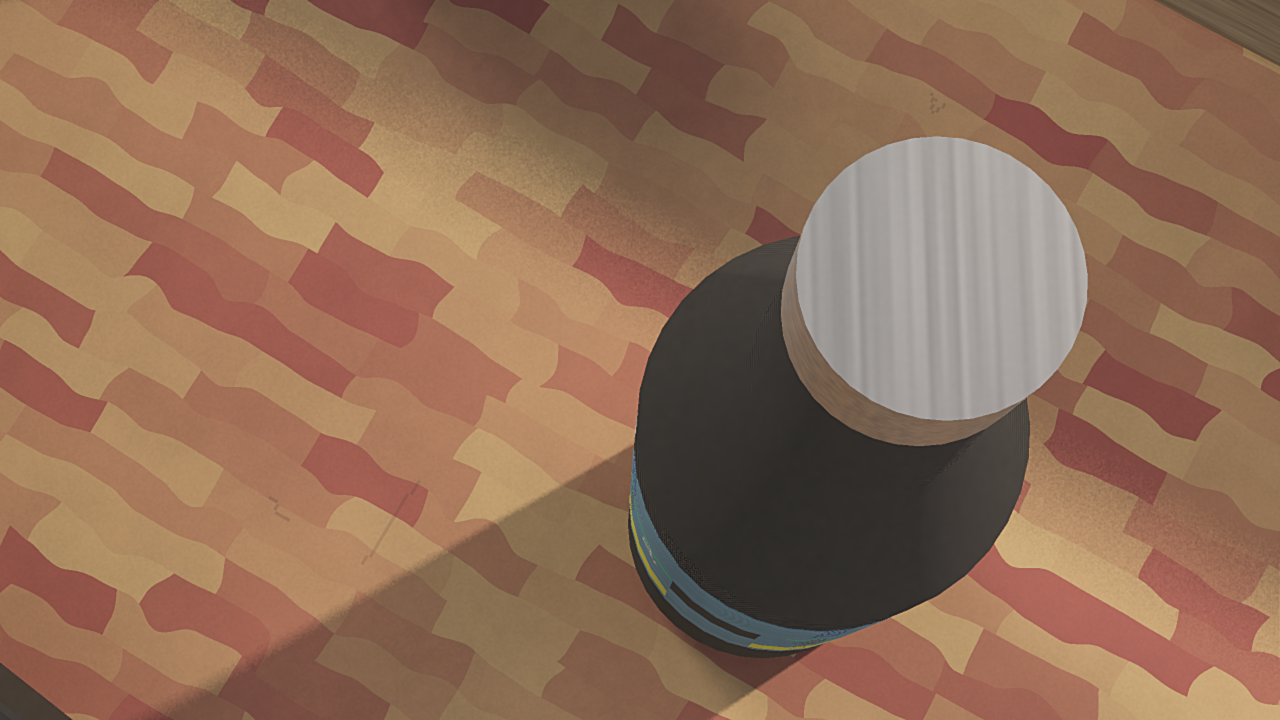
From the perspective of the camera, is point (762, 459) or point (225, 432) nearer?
point (762, 459)

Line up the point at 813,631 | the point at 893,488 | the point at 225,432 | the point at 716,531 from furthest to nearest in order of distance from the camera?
the point at 225,432, the point at 813,631, the point at 716,531, the point at 893,488

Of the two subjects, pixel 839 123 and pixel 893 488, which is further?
pixel 839 123

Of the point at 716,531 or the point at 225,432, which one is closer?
the point at 716,531

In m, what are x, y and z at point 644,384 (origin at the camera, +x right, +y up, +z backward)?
(0.001, -0.004, -0.279)

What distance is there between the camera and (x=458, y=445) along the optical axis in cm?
41.7

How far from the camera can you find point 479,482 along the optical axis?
416 millimetres

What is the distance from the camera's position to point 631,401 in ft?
1.378

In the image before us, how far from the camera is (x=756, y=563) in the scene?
26.3 cm

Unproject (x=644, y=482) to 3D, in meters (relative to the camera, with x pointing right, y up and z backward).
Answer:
(0.001, -0.019, -0.282)

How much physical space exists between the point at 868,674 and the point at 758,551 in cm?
15.8

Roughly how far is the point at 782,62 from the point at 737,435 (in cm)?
20.8

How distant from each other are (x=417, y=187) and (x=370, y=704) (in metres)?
0.119

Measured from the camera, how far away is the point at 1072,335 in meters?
0.188

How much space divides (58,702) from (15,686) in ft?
0.047

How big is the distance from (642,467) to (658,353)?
0.057ft

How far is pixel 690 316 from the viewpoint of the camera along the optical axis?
0.895 ft

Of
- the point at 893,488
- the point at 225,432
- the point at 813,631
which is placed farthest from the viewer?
the point at 225,432

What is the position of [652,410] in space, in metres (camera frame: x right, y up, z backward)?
(0.002, -0.008, -0.273)

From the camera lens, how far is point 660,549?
1.013ft

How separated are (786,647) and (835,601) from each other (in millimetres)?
88

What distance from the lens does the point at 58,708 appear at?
40.3cm

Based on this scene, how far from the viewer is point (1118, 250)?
42.9cm
